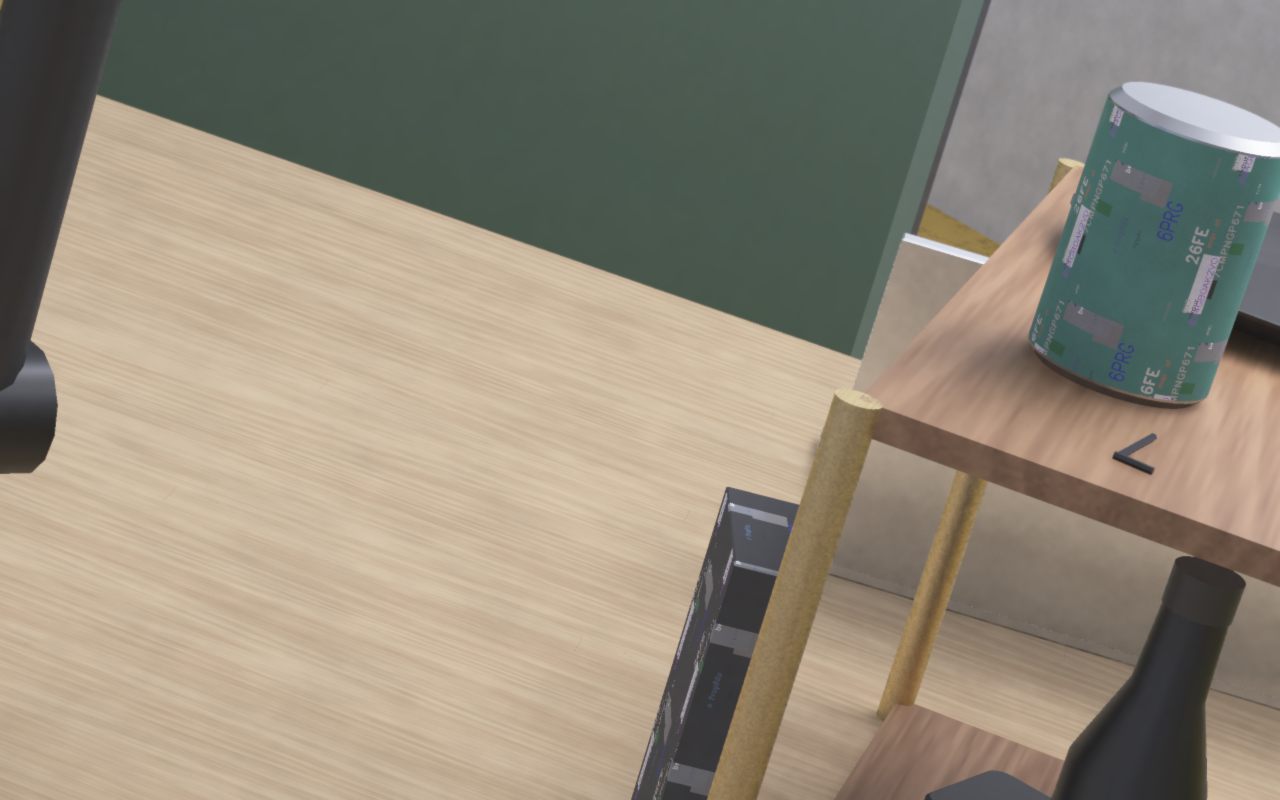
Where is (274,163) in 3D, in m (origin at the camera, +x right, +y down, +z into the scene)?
(-0.270, -0.175, 2.327)

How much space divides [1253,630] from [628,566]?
36.5 centimetres

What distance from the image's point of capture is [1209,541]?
1094mm

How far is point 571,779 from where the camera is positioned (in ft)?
4.926

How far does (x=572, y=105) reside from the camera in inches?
103.13

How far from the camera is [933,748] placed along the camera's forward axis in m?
1.621

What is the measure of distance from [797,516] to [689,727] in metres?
0.221

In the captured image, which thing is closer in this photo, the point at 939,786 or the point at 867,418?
the point at 867,418

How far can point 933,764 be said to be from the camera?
5.257 ft

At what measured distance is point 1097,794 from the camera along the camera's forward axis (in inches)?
50.46

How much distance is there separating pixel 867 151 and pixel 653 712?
1047mm

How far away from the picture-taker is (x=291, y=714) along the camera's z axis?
4.871ft

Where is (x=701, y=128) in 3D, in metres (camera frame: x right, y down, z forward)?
(0.051, -0.224, 2.596)

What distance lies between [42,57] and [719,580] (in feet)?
1.179

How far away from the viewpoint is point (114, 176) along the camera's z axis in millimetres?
2191

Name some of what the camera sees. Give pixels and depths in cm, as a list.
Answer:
- can [1158,245]: 118.4 cm

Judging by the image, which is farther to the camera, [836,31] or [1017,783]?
[836,31]

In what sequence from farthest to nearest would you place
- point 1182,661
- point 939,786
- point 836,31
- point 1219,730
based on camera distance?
point 836,31 → point 1219,730 → point 939,786 → point 1182,661
